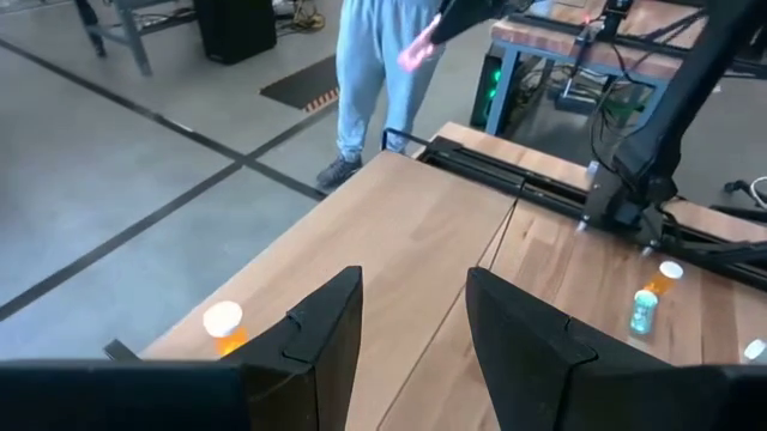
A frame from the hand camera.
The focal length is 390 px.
<question>Is the orange bottle at <222, 317> located at the right of the gripper, in this picture?</question>
<answer>No.</answer>
<question>How far in front of the tool tip does the orange bottle at <222, 317> sit along the tool axis, ignoring sideways offset? Tell me briefly.</question>
<answer>143 millimeters more.</answer>
<question>Which direction, up or down in its own view, must the hand go to point right at the orange bottle at <222, 317>? Tell me briefly.</question>
<answer>Needs to go down.</answer>
